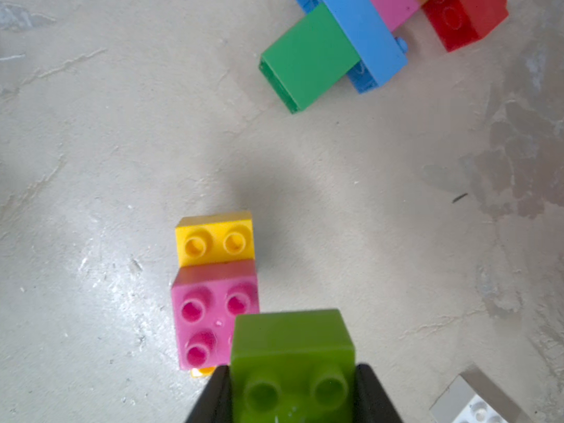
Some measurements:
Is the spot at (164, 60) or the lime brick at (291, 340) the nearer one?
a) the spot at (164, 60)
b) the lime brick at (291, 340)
b) the lime brick at (291, 340)

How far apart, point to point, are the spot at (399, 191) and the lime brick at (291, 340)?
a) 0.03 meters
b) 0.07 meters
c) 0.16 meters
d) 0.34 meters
c) 0.16 meters

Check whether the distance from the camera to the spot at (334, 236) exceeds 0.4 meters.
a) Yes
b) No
b) No

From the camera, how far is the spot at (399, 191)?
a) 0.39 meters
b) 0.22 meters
b) 0.22 meters

